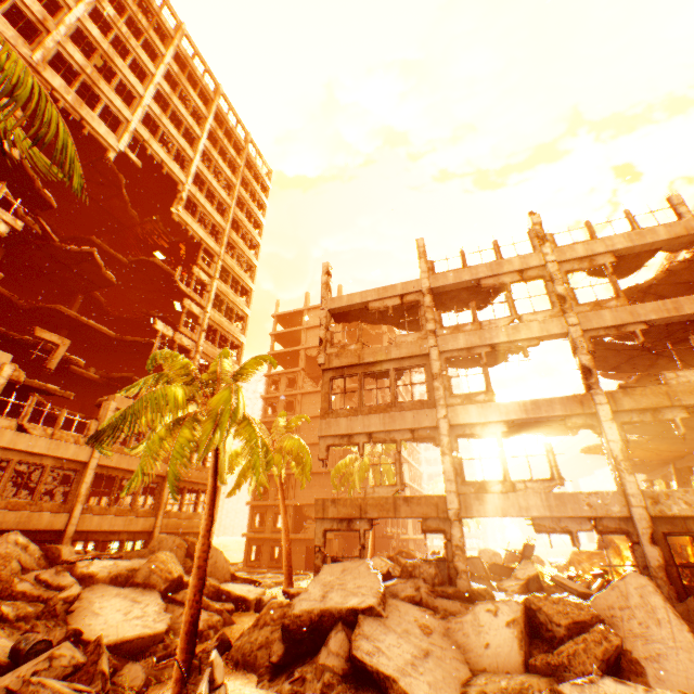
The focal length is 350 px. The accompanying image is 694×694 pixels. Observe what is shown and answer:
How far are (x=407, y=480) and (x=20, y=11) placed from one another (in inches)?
1982

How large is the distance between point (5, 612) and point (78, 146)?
28.5m

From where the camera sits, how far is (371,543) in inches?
989

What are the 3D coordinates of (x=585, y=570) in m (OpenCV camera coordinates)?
(12.98, 12.21, 18.92)

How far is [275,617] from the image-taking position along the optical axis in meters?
10.6

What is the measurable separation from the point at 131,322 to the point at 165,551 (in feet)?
67.9

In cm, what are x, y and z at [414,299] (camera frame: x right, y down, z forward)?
(306, -213, 1565)

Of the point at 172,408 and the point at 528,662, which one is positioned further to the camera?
the point at 172,408

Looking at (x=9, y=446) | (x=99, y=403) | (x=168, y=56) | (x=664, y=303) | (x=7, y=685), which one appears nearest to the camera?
(x=7, y=685)

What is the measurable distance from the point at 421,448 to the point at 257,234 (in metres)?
57.5

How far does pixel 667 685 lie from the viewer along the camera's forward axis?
6281 mm

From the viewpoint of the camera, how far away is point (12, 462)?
48.0 feet

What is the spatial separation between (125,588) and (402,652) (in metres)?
10.9

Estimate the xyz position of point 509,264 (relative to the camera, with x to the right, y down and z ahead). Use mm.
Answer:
(6862, -3511, 14688)

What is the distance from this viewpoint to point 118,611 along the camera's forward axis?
1123 cm

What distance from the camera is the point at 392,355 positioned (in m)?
14.7

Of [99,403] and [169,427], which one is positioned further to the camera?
[99,403]

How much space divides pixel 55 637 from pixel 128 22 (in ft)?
116

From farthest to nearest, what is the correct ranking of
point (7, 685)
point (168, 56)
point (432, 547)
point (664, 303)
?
point (432, 547) → point (168, 56) → point (664, 303) → point (7, 685)

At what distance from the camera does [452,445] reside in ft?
40.4

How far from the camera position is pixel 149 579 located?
42.7ft

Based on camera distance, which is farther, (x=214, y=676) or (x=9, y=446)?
(x=9, y=446)

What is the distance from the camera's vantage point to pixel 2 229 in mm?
15602
